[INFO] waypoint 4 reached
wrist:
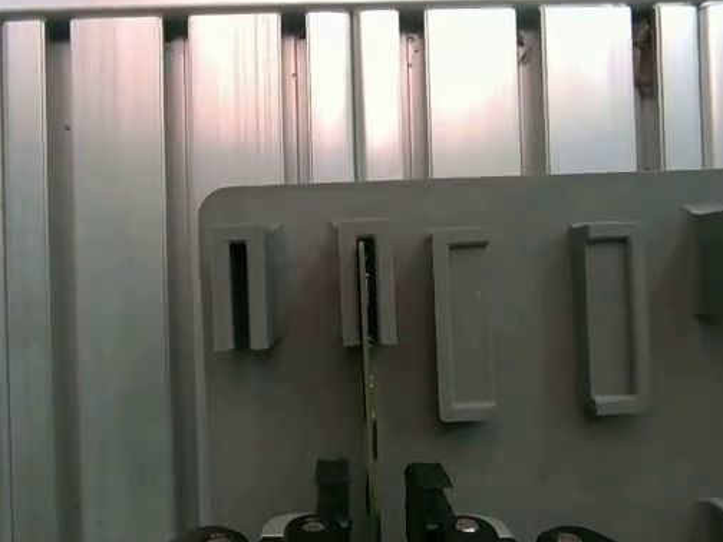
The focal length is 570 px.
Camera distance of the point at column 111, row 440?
18.5 centimetres
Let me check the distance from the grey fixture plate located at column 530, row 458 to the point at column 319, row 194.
10.8 centimetres
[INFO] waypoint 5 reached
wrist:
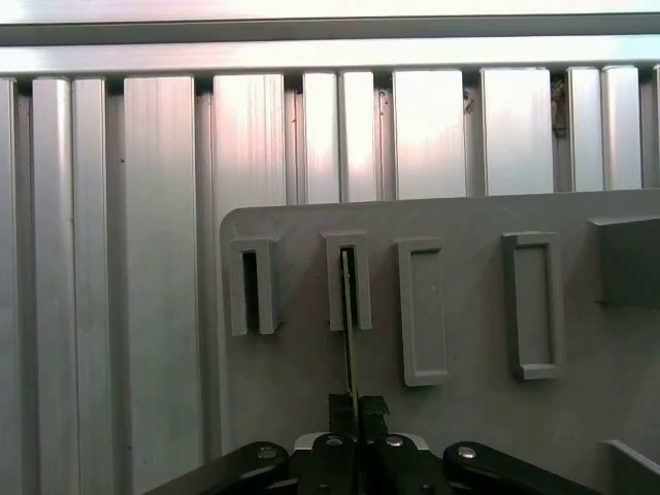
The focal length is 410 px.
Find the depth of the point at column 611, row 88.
18.2 centimetres
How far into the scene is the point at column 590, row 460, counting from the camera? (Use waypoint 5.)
17.2 centimetres
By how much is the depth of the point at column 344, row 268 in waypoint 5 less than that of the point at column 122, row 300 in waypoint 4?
3.7 centimetres
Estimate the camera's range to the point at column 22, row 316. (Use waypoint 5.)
17.8 centimetres
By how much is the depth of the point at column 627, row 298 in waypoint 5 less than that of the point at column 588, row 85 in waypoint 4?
3.5 centimetres
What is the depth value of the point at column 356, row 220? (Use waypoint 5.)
17.1 centimetres
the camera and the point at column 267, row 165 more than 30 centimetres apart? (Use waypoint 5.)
No
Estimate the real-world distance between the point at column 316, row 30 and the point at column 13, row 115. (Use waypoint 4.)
10.6 centimetres
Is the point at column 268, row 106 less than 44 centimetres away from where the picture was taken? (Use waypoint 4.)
Yes
